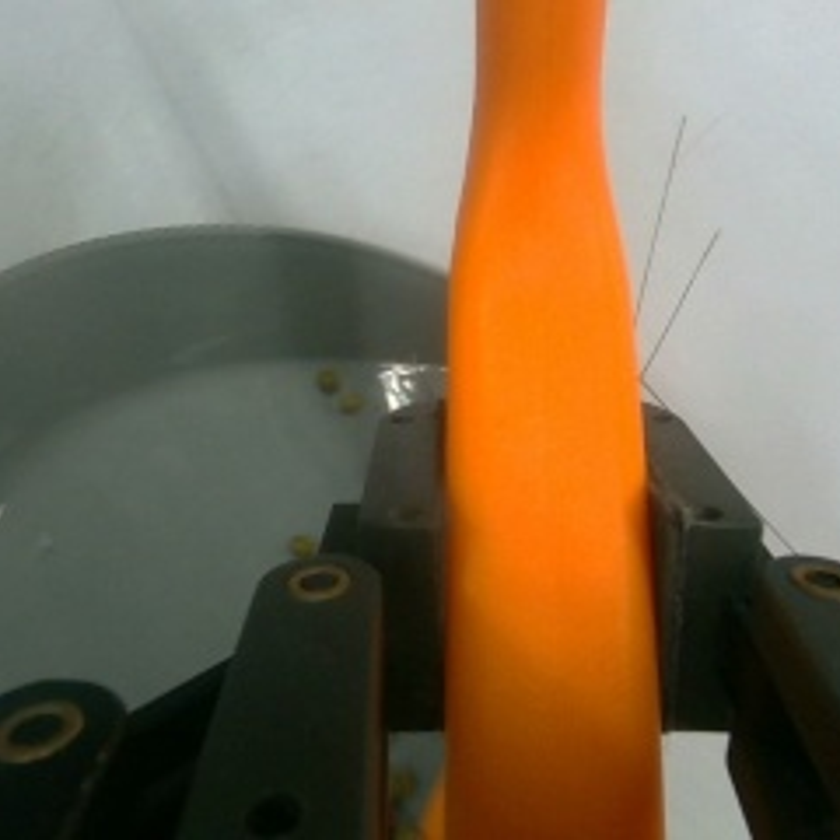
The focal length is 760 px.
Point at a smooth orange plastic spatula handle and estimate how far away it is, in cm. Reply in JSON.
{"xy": [554, 673], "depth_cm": 7.6}
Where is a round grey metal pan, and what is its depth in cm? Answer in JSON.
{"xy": [33, 484], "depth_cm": 18.5}
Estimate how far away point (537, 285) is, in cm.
9.3
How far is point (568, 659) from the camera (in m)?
0.076
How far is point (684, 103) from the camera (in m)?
0.232
